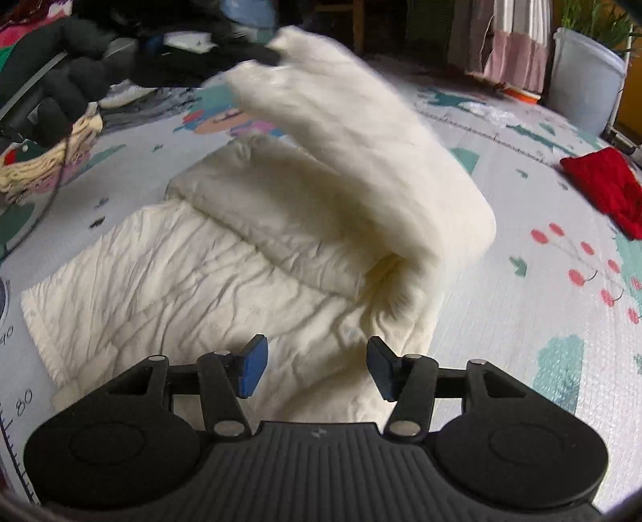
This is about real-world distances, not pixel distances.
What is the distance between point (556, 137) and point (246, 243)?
784 millimetres

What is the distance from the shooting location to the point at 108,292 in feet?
0.658

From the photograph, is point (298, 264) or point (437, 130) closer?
point (298, 264)

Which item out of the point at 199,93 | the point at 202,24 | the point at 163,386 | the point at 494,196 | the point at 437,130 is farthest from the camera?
the point at 199,93

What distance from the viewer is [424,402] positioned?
0.226ft

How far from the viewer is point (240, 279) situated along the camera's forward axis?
201 mm

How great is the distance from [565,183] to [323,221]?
0.443 metres

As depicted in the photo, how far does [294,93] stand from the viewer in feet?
0.564

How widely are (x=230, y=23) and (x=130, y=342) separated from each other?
0.233 meters

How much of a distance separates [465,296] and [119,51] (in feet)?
1.086

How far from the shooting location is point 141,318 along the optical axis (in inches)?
7.20

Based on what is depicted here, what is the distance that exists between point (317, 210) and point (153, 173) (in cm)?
27.6

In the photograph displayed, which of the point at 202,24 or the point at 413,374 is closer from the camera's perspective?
the point at 413,374

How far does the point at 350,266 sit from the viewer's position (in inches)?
7.65

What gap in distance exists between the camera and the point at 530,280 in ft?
0.732

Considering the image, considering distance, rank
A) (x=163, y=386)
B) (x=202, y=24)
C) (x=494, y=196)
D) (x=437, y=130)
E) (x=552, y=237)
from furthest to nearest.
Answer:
(x=437, y=130) → (x=494, y=196) → (x=552, y=237) → (x=202, y=24) → (x=163, y=386)

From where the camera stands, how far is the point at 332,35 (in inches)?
42.70

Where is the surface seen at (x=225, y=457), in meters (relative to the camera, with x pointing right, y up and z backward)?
(-0.016, -0.034, -0.046)

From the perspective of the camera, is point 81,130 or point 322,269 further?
point 81,130

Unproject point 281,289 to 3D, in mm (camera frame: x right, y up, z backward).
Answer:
(-21, -11, -194)

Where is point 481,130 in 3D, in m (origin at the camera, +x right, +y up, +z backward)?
(0.312, 0.265, -0.455)

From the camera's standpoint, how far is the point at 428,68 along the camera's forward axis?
2.559 feet

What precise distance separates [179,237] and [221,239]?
3.9 centimetres
